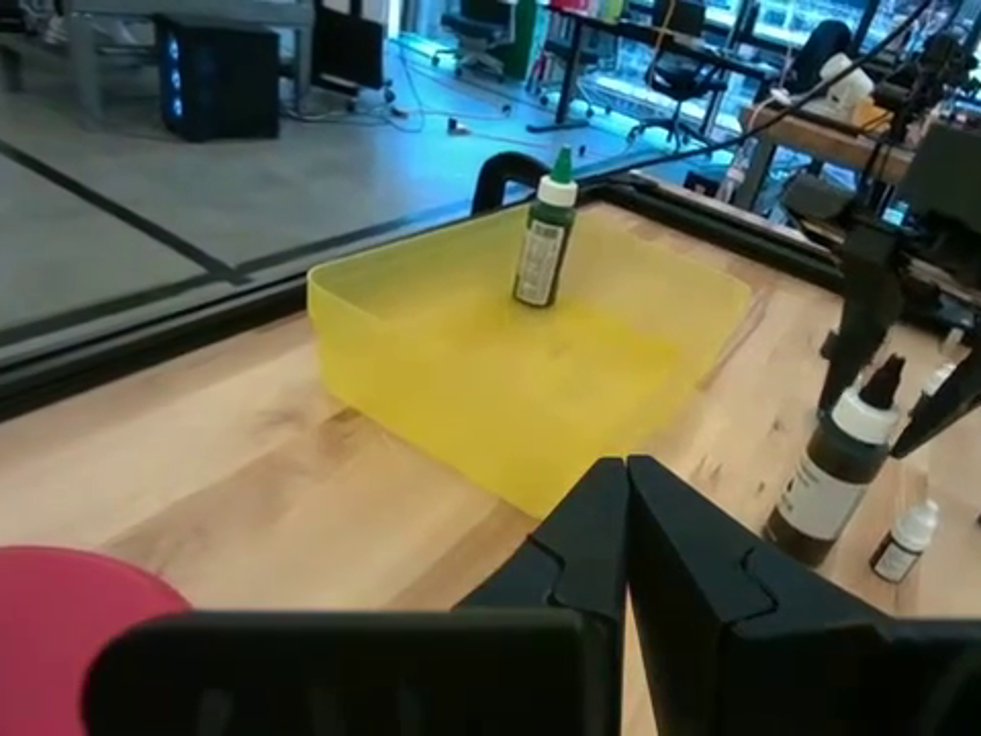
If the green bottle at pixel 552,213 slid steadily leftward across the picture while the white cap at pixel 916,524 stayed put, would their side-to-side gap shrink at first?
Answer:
No
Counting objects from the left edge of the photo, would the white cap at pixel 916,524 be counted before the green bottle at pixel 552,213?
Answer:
No
